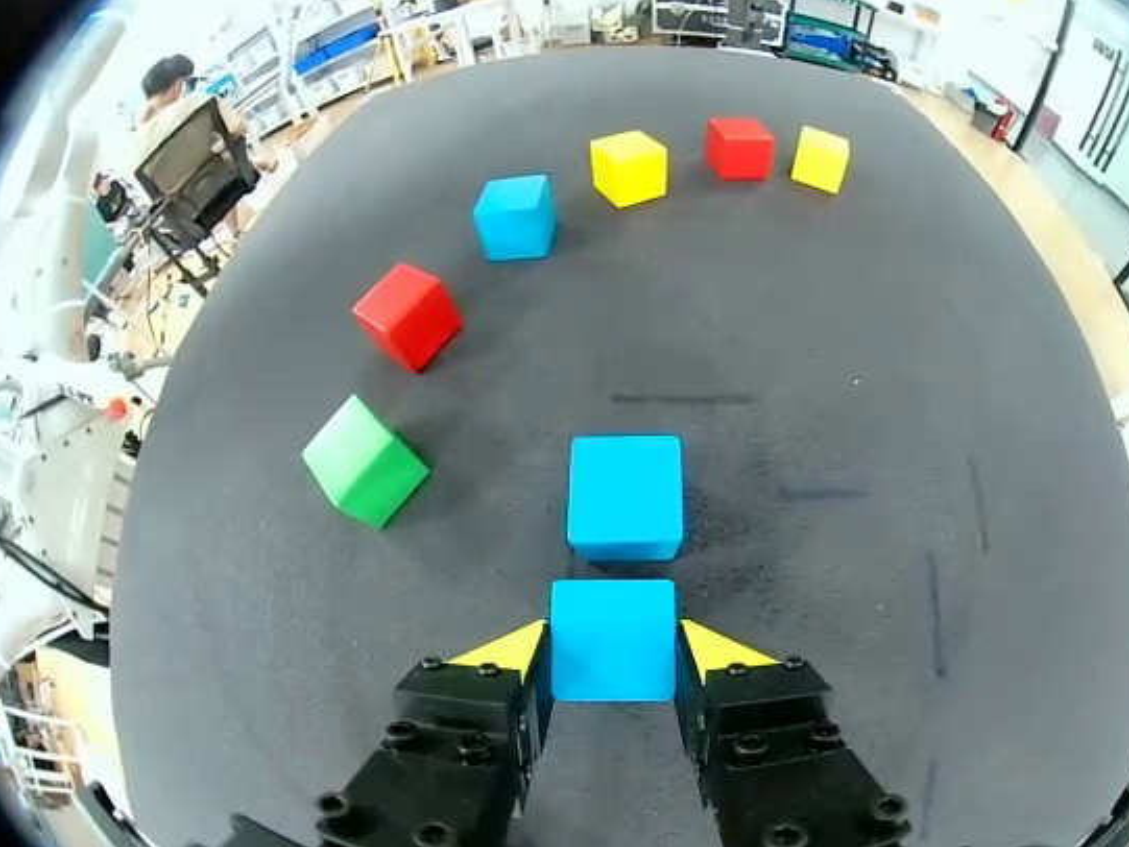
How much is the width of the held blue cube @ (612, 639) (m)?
Maybe 0.028 m.

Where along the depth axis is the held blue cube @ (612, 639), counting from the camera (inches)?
The held blue cube @ (612, 639) sits about 3.7 in away.

